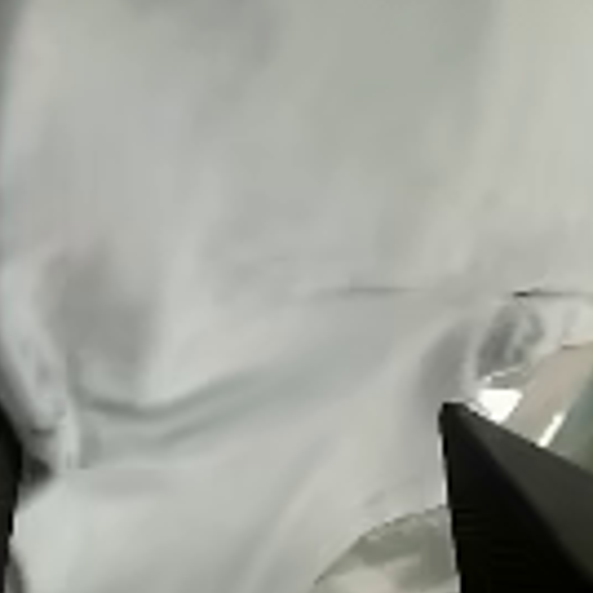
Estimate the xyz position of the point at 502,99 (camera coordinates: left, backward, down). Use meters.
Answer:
(-0.049, -0.254, -0.047)

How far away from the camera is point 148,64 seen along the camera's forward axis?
0.160 m

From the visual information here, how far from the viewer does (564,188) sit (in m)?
0.318

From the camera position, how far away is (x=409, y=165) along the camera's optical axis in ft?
0.784

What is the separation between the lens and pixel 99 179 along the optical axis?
6.58 inches

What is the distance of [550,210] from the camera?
32.0 cm

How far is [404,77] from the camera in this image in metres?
0.216

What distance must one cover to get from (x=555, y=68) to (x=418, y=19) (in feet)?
0.233

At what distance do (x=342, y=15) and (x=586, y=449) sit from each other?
0.414m

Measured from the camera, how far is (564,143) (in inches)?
11.73

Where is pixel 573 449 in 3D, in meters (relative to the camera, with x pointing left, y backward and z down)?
(-0.136, -0.533, 0.075)

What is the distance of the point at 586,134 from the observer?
30.7 centimetres

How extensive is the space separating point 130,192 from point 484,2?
0.306ft

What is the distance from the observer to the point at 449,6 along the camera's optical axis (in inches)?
8.39

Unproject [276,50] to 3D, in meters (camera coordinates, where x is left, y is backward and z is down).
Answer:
(0.003, -0.181, -0.042)
